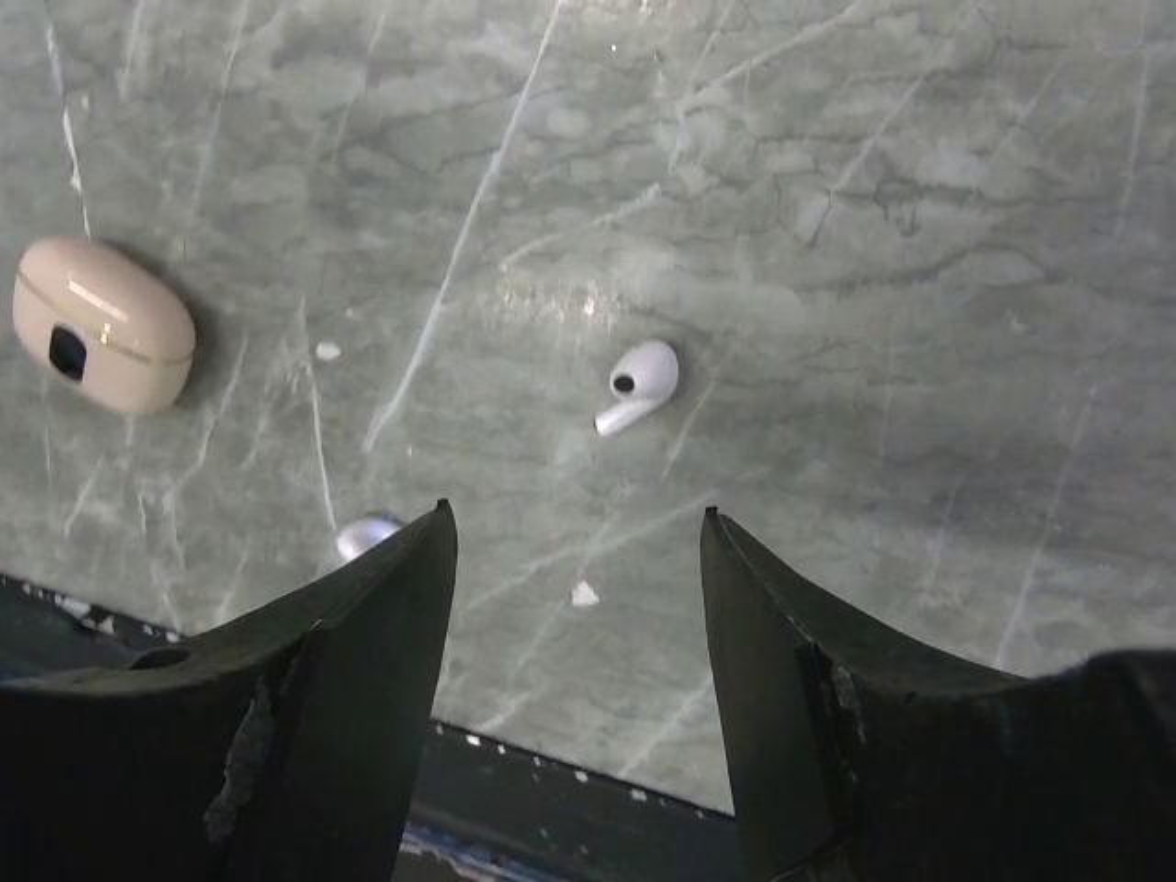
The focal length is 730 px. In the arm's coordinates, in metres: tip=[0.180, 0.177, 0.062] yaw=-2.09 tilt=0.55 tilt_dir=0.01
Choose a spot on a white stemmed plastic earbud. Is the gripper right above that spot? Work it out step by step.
White stemmed plastic earbud: pixel (644, 381)
Spot straight below the gripper: (643, 430)
Gap right in the picture ~ 0.004 m
Gap up in the picture ~ 0.019 m
Picture right, in the arm's axes = (cos(yaw), sin(yaw)) = (cos(-2.09), sin(-2.09)) = (-0.496, -0.868)
Picture up, in the arm's axes = (-sin(yaw), cos(yaw)) = (0.868, -0.496)
Move = gap right * picture right + gap up * picture up = 0.004 * (-0.496, -0.868) + 0.019 * (0.868, -0.496) = (0.015, -0.013) m
New position = tip + move = (0.180, 0.177) + (0.015, -0.013) = (0.195, 0.164) m
Distance to move = sqrt(0.015**2 + (-0.013)**2) = 0.01985 m
Lined up (within 0.02 m)? 0.01985 < 0.02, so yes
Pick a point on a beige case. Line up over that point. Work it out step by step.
Beige case: pixel (96, 316)
Spot straight below the gripper: (643, 430)
Gap right in the picture ~ -0.154 m
Gap up in the picture ~ 0.028 m
Picture right, in the arm's axes = (cos(yaw), sin(yaw)) = (cos(-2.09), sin(-2.09)) = (-0.496, -0.868)
Picture up, in the arm's axes = (-sin(yaw), cos(yaw)) = (0.868, -0.496)
Move = gap right * picture right + gap up * picture up = -0.154 * (-0.496, -0.868) + 0.028 * (0.868, -0.496) = (0.101, 0.120) m
New position = tip + move = (0.180, 0.177) + (0.101, 0.120) = (0.281, 0.297) m
Distance to move = sqrt(0.101**2 + 0.120**2) = 0.157 m
Lined up already (within 0.02 m)? 0.157 >= 0.02, so no
